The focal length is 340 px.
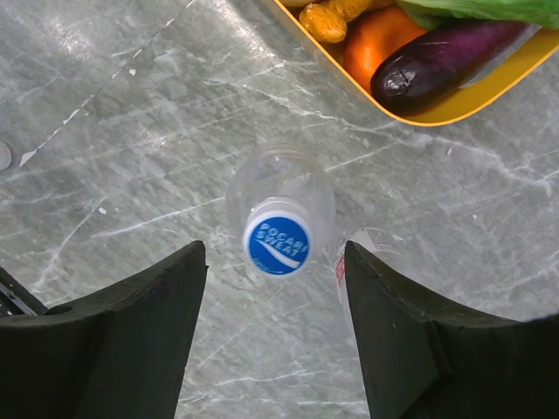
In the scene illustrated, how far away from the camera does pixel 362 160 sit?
0.341 meters

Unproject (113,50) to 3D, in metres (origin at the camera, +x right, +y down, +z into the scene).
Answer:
(-0.158, -0.145, 0.312)

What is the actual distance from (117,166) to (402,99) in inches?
10.71

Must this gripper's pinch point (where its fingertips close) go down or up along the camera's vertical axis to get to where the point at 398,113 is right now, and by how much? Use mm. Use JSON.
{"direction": "up", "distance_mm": 85}

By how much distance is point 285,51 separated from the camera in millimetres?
313

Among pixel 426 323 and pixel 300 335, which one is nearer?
pixel 426 323

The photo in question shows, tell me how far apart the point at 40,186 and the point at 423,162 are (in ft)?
1.273

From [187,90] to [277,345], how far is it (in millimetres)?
293

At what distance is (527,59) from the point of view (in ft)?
0.714

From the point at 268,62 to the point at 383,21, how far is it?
109 mm

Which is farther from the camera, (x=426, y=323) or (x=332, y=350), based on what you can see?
(x=332, y=350)

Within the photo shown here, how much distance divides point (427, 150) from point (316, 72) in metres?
0.133

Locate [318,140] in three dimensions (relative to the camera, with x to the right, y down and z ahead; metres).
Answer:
(0.032, -0.065, 0.336)

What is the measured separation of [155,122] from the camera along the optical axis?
1.082 ft

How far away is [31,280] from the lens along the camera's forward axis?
0.375 metres

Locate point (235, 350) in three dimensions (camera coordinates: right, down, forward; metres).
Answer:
(-0.059, 0.167, 0.400)

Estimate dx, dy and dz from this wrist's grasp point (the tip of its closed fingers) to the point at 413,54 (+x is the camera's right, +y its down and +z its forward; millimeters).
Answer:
(90, -120, 76)

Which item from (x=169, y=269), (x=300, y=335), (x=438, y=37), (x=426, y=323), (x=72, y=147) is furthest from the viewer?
(x=300, y=335)

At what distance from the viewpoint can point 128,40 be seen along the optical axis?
1.017ft

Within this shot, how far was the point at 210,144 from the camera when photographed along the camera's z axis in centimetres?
33.6

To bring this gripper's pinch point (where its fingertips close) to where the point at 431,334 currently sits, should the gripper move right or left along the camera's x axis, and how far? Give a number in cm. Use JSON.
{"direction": "right", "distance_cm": 3.1}

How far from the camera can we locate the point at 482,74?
0.238m

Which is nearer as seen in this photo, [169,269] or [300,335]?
[169,269]

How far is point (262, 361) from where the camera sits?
0.404 meters

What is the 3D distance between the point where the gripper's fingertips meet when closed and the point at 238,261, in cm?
22.8

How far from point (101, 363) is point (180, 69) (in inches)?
11.89

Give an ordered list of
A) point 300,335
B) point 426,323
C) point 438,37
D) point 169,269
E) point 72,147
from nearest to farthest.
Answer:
point 426,323, point 169,269, point 438,37, point 72,147, point 300,335
